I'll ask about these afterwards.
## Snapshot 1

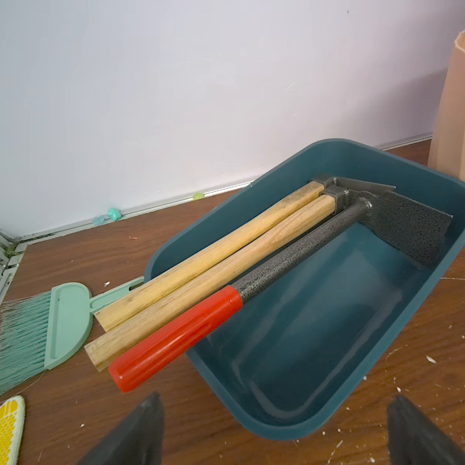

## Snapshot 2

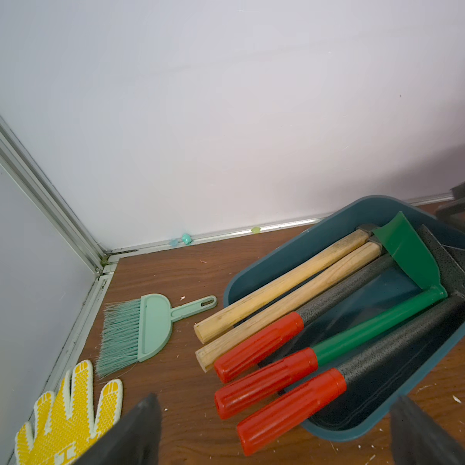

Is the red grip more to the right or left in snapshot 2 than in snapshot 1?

right

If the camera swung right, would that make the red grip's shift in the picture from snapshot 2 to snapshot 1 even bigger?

yes

